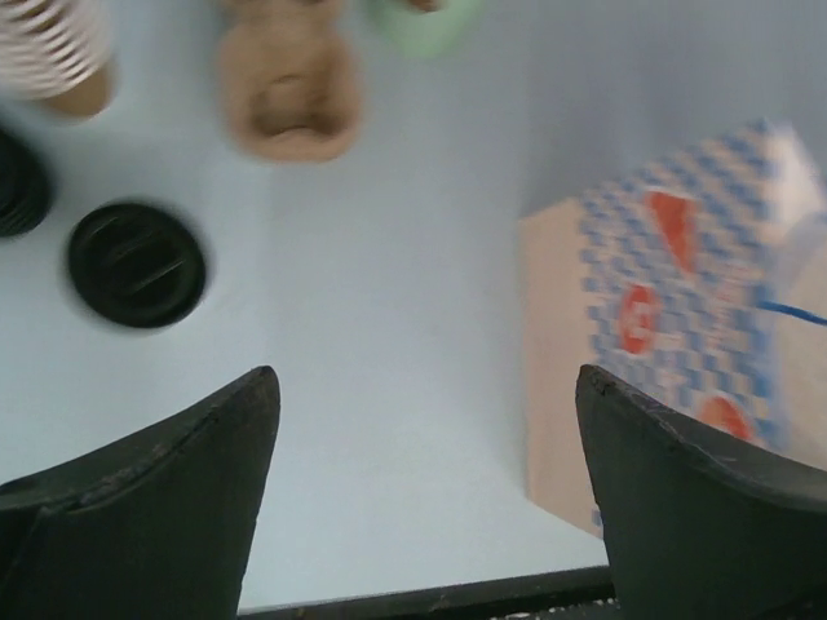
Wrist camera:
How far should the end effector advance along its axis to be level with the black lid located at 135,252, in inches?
About 6.8 inches.
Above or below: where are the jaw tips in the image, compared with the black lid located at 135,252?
The jaw tips appear below the black lid located at 135,252 in the image.
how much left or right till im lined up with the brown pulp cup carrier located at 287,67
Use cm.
11.5 centimetres left or so.
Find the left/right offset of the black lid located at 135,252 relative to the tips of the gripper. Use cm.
Something like 18.9 centimetres left.
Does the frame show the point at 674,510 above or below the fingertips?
In the frame, the point at 674,510 is below the fingertips.
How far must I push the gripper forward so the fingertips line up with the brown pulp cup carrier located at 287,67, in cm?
Approx. 35.8 centimetres.
